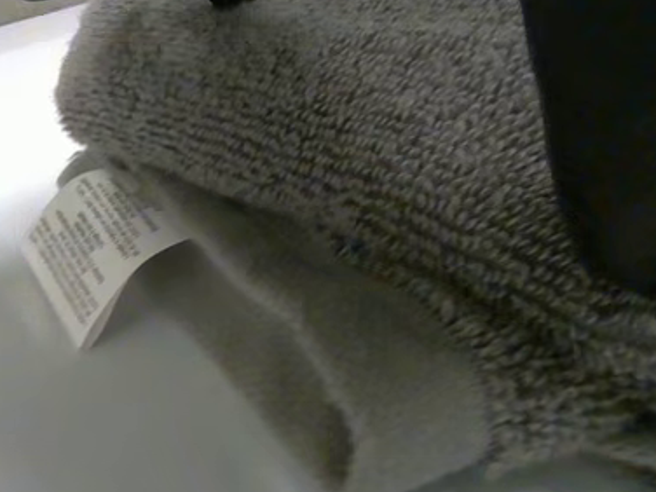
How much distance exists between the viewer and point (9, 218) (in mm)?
329

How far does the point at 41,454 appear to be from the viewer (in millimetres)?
224

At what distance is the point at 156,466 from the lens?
222mm

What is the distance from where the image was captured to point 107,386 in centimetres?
24.6

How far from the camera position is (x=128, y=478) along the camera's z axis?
0.717 feet
